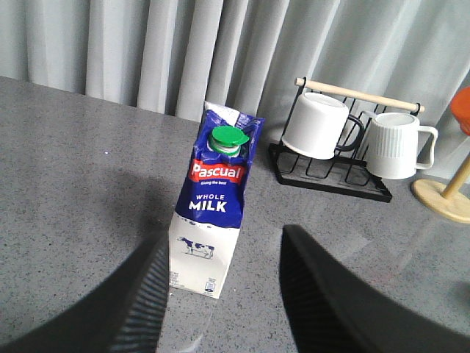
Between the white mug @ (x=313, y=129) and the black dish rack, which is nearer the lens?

white mug

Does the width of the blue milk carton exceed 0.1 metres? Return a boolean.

false

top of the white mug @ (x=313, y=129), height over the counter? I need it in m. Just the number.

0.159

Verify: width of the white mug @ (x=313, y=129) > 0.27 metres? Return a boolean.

false

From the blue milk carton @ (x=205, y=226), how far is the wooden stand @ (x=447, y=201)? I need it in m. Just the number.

0.595

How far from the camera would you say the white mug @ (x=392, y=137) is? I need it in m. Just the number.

0.596

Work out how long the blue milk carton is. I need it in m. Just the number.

0.202

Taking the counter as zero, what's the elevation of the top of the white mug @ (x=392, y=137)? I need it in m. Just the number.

0.159

